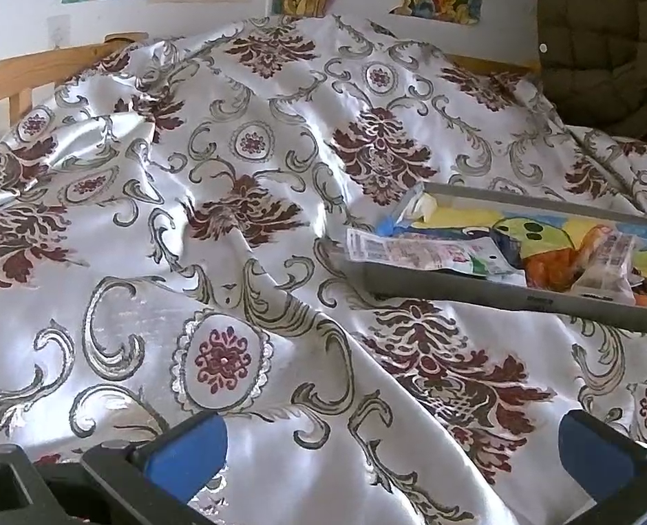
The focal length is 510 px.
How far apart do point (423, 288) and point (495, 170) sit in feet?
1.21

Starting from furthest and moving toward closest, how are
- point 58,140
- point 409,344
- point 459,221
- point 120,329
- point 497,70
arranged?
1. point 497,70
2. point 459,221
3. point 58,140
4. point 409,344
5. point 120,329

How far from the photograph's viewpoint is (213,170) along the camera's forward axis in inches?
26.11

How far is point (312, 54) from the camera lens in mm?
847

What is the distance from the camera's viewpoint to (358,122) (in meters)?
0.76

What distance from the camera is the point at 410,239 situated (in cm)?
52.3

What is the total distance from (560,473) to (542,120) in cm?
78.5

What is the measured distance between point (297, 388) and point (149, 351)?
0.321 feet

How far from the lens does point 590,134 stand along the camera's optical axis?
83.0 cm

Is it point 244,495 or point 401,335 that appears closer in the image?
point 244,495

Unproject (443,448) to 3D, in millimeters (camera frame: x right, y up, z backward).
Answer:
(65, -104, -267)

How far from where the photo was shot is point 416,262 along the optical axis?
0.45 m

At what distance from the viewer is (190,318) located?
0.33 metres

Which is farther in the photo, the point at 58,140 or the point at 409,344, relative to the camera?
the point at 58,140

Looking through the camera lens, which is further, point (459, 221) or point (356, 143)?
point (356, 143)

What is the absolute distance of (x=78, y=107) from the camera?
68.3cm

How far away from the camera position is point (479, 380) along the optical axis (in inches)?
14.27

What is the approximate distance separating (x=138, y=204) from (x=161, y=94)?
39.9 centimetres

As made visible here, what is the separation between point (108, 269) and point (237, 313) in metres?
0.11

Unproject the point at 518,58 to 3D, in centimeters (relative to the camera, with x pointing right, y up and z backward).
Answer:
(50.5, 55.5, -123.2)

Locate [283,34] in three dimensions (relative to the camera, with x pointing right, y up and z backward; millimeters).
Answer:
(-84, 420, -884)

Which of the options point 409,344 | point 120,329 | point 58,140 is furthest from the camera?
point 58,140

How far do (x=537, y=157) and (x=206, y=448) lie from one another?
0.80 metres
